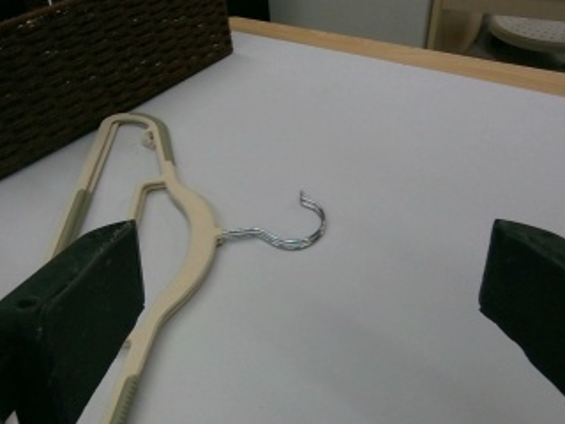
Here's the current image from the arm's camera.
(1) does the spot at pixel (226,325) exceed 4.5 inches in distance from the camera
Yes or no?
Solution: yes
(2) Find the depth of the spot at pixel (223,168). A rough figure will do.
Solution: 35 centimetres
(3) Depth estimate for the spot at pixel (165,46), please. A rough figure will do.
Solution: 45 centimetres
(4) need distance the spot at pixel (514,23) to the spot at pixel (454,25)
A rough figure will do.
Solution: 33 centimetres
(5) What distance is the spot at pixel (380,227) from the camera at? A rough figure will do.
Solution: 28 centimetres
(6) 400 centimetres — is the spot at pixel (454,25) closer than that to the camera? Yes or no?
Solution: yes
